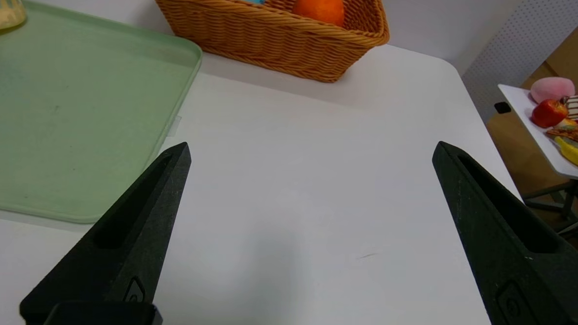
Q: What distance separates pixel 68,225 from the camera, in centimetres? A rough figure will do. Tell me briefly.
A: Pixel 68,225 lies at roughly 23 centimetres from the camera.
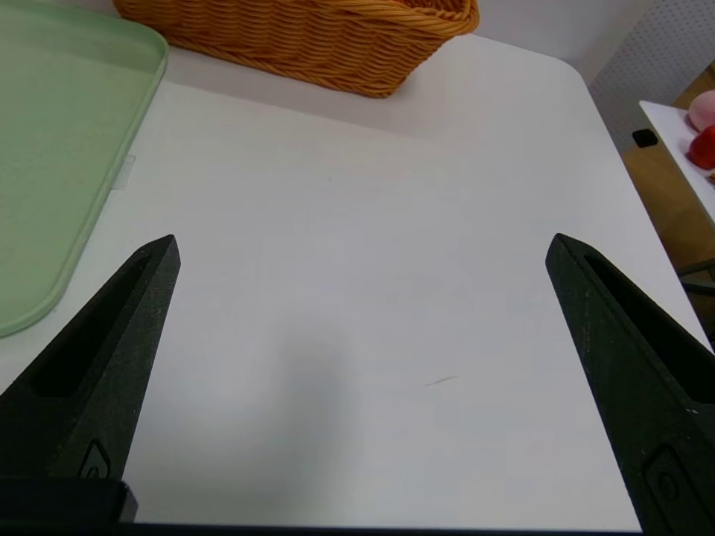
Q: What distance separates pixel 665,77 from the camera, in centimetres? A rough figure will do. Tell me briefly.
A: Pixel 665,77 lies at roughly 134 centimetres from the camera.
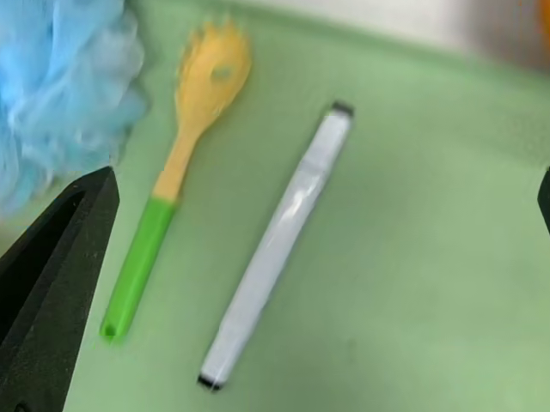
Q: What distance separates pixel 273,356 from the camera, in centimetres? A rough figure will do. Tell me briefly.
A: Pixel 273,356 lies at roughly 28 centimetres from the camera.
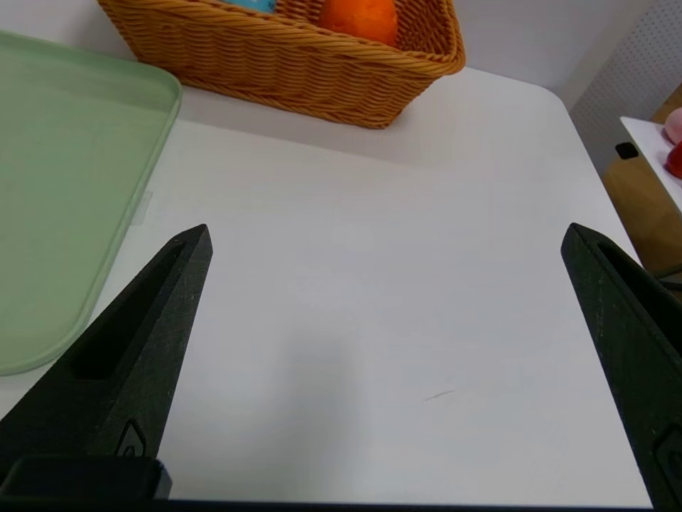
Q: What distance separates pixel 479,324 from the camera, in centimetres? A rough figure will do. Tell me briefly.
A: Pixel 479,324 lies at roughly 31 centimetres from the camera.
